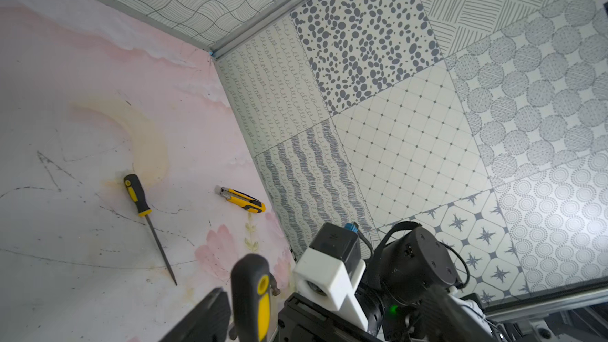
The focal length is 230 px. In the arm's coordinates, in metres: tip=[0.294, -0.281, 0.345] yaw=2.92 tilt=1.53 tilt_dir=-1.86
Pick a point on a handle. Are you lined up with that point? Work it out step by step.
Handle: pixel (252, 311)
Going straight down, the gripper lands at: (255, 327)
Gap right in the image ≈ -0.007 m
Gap up in the image ≈ 0.003 m
Image right, in the arm's axes = (cos(yaw), sin(yaw)) = (cos(2.92), sin(2.92)) = (-0.976, 0.220)
Image up, in the arm's axes = (-sin(yaw), cos(yaw)) = (-0.220, -0.976)
Move = gap right × image right + gap up × image up = -0.007 × (-0.976, 0.220) + 0.003 × (-0.220, -0.976) = (0.006, -0.004) m
Goal = tip + move = (0.294, -0.281) + (0.006, -0.004) = (0.300, -0.285) m
Length of the move = √(0.006² + (-0.004)²) = 0.007 m
Lined up (within 0.02 m)? 0.007 < 0.02, so yes
